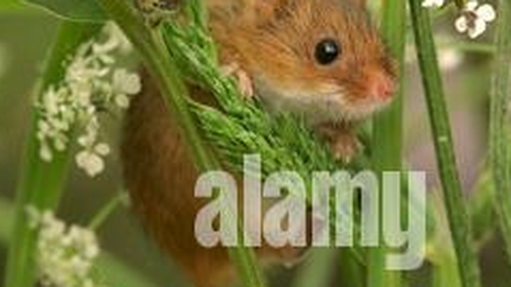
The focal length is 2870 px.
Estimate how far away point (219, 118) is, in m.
0.431
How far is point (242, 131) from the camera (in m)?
0.433
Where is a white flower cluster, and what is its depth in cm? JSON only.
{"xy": [86, 101], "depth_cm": 47.4}
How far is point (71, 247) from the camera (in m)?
0.519
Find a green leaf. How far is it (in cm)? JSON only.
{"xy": [33, 193], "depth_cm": 52.1}
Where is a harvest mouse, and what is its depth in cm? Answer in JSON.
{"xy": [276, 69], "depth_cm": 51.0}
